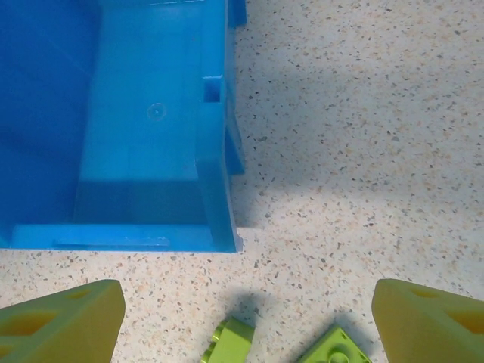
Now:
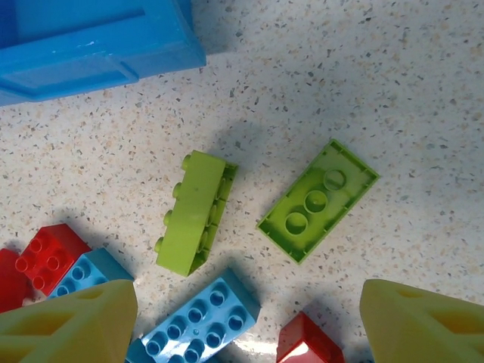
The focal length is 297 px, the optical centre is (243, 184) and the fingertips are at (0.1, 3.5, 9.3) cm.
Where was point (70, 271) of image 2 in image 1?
out of view
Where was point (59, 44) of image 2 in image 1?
[130, 231]
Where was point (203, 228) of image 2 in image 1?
out of view
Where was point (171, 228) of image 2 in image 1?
out of view
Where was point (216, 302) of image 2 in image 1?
out of view
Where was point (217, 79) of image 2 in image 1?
[245, 250]
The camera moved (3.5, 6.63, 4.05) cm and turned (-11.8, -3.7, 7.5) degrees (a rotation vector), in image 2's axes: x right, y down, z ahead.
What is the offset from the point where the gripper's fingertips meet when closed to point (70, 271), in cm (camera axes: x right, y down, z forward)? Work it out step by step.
In image 1: out of view, so can't triangulate
Depth by eye ≈ 17.7 cm
Right of the camera = (x - centre x) × depth / focal length = (70 - 243) × 17.7 / 297 = -10.3 cm
Down from the camera = (y - centre y) × depth / focal length = (271 - 184) × 17.7 / 297 = 5.2 cm
From the fingertips = (right, down, depth) - fingertips = (-10.3, 5.2, 17.7) - (0.1, 3.5, 9.3) = (-10.4, 1.7, 8.4) cm
Is that point where the fingertips would close? no
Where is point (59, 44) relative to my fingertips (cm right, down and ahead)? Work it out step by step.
In image 1: (130, 231)
Lens distortion: small
Without the rotation = (130, 231) rotated by (11.8, 3.7, -7.5) degrees = (156, 182)
Shift in y = 182 - 44 = 138 px
Pixels from centre = 182 - 184 = -2 px
Depth = (focal length × move down - pixels from centre × move ahead) / shift = (297 × 6.63 - (-2) × 4.05) / 138 = (1969.11 - (-8.1)) / 138 = 1977.21 / 138 = 14.3 cm
Right of the camera ≈ -9.0 cm
Down from the camera ≈ -6.8 cm
From the fingertips = (right, down, depth) - fingertips = (-9.0, -6.8, 14.3) - (0.1, 3.5, 9.3) = (-9.1, -10.3, 5.0) cm
Is that point where the fingertips would close? no
